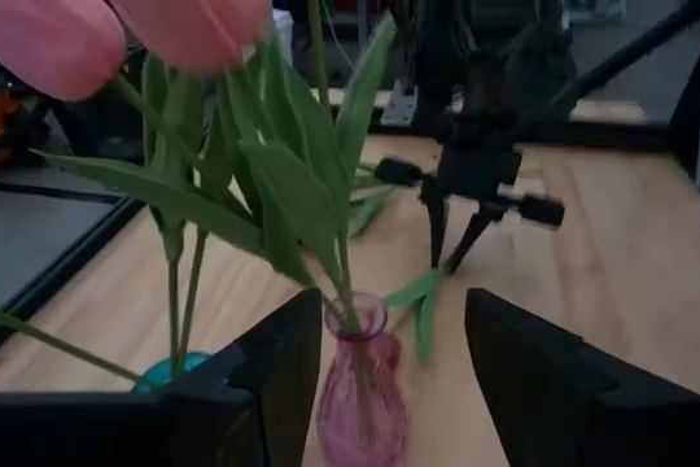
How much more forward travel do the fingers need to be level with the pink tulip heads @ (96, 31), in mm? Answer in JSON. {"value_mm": 34}
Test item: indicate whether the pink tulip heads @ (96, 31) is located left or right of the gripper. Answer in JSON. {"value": "left"}
